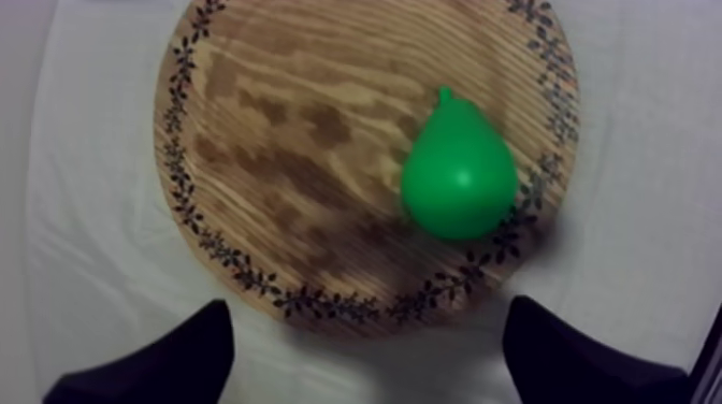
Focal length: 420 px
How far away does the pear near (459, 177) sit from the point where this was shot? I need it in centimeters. 22.6 cm
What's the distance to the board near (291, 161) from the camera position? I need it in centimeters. 30.7 cm
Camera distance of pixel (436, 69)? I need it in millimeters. 270 mm
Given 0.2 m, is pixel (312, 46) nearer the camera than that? No
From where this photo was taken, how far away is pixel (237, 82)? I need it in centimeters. 31.1 cm
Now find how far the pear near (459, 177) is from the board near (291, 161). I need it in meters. 0.135 m
